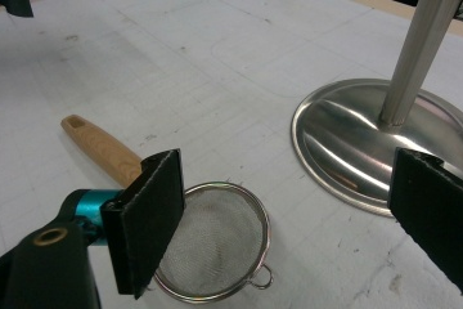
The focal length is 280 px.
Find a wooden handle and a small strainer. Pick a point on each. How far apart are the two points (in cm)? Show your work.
Wooden handle: pixel (106, 151), depth ≈ 19.7 cm
Small strainer: pixel (212, 262), depth ≈ 16.2 cm
Gap in the image plane ≈ 10.4 cm
Depth gap = 19.7 - 16.2 = 3.5 cm
Distance = sqrt(gap in the image plane^2 + depth gap^2) = sqrt(10.4^2 + 3.5^2) = 11.0 cm
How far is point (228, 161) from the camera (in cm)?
21.2
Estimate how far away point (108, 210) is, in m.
0.063
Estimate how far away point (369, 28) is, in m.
0.340
